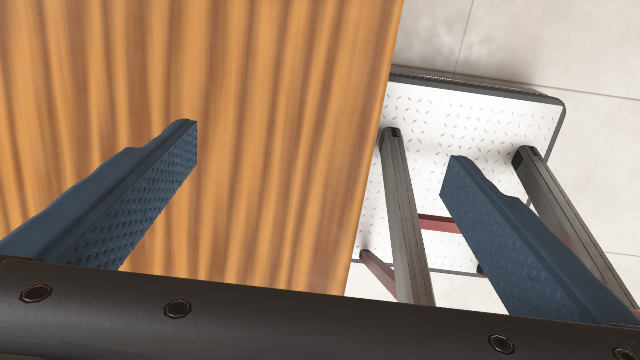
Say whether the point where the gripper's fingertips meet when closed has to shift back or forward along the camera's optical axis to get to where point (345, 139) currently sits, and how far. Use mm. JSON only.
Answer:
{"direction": "forward", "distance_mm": 348}

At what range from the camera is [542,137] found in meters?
1.10

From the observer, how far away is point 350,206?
59.9cm

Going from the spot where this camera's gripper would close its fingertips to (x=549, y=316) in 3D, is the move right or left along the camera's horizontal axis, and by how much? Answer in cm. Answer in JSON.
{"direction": "right", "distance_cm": 6.4}

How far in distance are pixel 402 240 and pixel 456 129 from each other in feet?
1.53

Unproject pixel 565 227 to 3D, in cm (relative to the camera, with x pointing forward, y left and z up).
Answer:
(87.1, -53.4, -10.3)

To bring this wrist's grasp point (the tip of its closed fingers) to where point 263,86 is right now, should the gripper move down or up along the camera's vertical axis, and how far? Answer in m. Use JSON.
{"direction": "up", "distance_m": 0.112}

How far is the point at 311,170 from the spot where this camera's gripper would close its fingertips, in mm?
368

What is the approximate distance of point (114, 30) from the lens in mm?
501

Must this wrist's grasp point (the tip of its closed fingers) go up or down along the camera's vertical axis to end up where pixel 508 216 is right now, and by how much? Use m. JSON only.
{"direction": "down", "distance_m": 0.024}

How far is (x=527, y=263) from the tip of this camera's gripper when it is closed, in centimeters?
11.0

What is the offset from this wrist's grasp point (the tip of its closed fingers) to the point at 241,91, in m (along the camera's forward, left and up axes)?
(0.323, 0.105, 0.106)

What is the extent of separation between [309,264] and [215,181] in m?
0.20

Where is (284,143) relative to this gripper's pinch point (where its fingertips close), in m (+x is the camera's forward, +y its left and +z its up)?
(0.352, 0.051, 0.040)

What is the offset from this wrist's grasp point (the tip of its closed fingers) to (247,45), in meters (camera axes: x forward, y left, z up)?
(0.299, 0.093, 0.159)

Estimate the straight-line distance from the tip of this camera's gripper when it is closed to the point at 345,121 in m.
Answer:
0.35

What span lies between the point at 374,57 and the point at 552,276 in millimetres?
436

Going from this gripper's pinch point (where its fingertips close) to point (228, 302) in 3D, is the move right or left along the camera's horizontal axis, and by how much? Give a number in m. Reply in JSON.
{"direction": "left", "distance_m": 0.018}

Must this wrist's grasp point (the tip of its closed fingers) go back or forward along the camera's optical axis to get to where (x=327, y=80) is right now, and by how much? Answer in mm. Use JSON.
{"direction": "forward", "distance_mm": 316}

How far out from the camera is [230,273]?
0.65 metres
